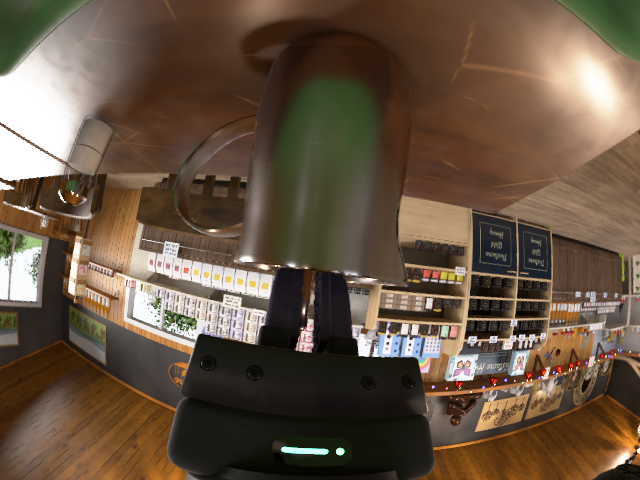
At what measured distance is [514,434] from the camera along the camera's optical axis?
1.979 meters

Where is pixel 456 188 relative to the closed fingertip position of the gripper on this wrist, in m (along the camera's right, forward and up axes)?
(0.148, 0.100, 0.062)

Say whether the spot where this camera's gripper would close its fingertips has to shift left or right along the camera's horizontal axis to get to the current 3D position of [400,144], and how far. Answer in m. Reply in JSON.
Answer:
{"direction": "right", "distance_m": 0.039}

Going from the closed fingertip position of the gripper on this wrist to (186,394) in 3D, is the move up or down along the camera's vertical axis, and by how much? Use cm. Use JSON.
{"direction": "down", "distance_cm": 3.1}

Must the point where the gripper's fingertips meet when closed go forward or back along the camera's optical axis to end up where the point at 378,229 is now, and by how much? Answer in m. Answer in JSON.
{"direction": "back", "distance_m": 0.042}

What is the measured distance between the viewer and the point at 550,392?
6.213 ft

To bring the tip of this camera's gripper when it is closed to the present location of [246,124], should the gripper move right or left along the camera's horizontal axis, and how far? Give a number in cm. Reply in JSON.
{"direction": "left", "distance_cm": 3.6}

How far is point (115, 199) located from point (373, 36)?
4.188 m

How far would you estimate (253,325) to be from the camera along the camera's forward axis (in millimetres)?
2245

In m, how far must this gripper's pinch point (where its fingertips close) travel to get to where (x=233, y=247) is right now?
2.096

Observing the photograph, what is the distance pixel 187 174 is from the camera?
121mm

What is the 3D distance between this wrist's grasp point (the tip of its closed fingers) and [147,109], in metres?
0.184

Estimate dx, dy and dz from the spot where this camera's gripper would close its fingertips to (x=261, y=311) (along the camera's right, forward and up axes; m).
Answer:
(-0.548, 2.105, -0.668)

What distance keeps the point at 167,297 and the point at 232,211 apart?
249.3cm

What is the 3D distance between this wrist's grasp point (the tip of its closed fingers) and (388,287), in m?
2.247

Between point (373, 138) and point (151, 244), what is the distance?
2.669m

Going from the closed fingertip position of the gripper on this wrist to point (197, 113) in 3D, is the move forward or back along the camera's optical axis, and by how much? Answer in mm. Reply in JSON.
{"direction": "forward", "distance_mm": 34}

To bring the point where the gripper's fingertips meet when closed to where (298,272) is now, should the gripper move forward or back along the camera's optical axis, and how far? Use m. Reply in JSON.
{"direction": "back", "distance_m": 0.024}

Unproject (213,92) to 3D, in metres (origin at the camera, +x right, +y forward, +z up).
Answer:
(-0.074, 0.140, 0.102)

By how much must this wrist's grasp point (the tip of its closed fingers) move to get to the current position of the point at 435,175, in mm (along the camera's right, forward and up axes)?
(115, 84, 69)
